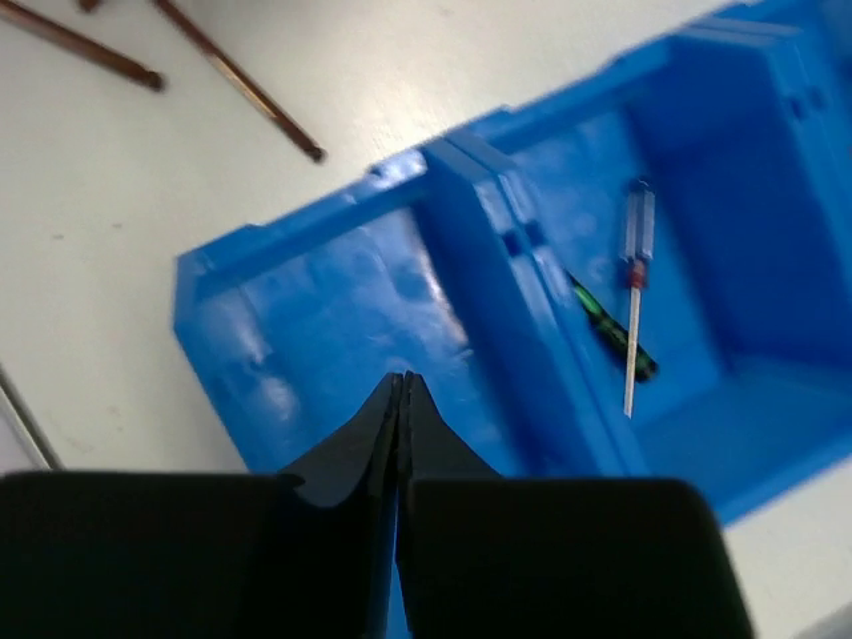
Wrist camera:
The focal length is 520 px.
**Give me the fingertip distance to the long brown hex key located at x=111, y=60. In cm, please.**
Something like 28.6 centimetres.

**Along the gripper's forward direction, how far do the fingertips have left to the thin screwdriver located at x=640, y=200, in cm?**
I'd say 20.2 centimetres.

**Is the green screwdriver located at x=610, y=332 less than 30 centimetres from where the fingers end? Write 1 for yes and 0 for no.**
1

**Which way is the thin screwdriver located at x=640, y=200 from the gripper, left or right?**
It's right for the thin screwdriver located at x=640, y=200.

